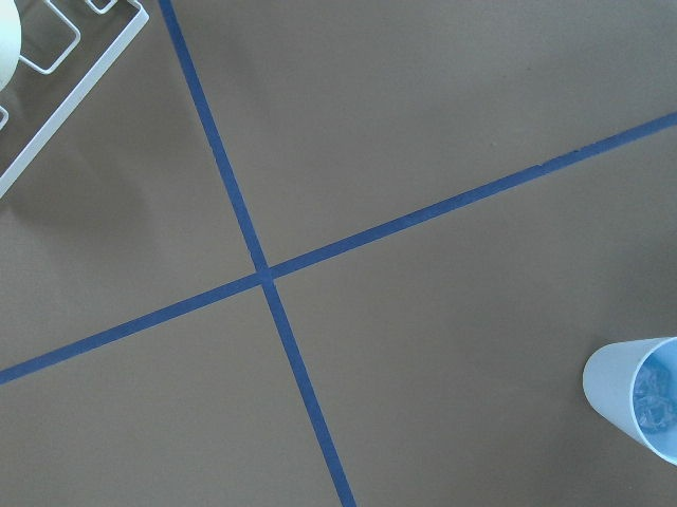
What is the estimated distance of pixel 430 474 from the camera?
1.200ft

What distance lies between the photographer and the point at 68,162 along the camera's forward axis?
0.40 m

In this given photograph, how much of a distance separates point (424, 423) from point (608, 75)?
12.40 inches

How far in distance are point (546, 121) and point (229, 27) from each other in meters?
0.27

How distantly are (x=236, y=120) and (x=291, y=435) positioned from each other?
0.824 ft

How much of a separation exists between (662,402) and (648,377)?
18 mm

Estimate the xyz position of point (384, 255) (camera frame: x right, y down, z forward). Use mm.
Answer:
(35, -1, 385)

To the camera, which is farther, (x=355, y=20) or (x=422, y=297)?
(x=355, y=20)

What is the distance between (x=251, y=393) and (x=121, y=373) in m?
0.10

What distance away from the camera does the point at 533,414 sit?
1.211 feet

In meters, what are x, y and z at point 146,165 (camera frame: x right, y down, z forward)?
(-0.155, -0.073, 0.395)

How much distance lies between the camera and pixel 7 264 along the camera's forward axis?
15.28 inches

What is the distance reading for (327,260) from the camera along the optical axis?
385 mm

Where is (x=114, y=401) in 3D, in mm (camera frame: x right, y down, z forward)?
(-171, 111, 375)

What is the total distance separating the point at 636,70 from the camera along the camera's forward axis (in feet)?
1.31

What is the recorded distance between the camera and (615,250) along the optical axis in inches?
15.03

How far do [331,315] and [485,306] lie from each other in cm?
11.8

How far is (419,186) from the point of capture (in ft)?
1.28

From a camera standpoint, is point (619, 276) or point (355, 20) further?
point (355, 20)

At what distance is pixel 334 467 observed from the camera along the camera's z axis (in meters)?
0.37
